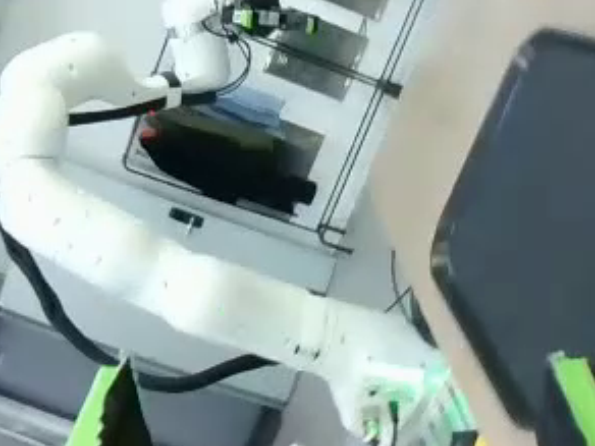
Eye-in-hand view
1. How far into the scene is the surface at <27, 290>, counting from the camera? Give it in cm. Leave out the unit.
456.6
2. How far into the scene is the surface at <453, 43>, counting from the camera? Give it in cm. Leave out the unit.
94.0
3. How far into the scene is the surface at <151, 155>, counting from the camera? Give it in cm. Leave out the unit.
432.7
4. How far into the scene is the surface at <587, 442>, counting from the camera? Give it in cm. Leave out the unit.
10.6
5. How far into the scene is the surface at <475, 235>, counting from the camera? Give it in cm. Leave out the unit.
67.0
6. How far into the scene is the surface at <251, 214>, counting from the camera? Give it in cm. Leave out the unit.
450.2
